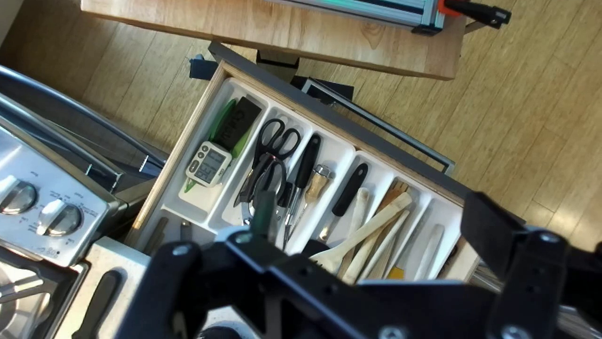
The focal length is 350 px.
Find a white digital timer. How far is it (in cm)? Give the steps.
Position in the image: (208, 164)
Opposite edges: (198, 183), (219, 146)
Apparent size = sqrt((219 - 198)**2 + (183 - 146)**2) = 43 px
Actual size ~ 8.5 cm
Depth = focal length * actual size / apparent size = 350 * 8.5 / 43 = 69.2 cm
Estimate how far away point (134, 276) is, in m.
0.55
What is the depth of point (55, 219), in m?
0.50
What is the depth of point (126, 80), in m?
1.43
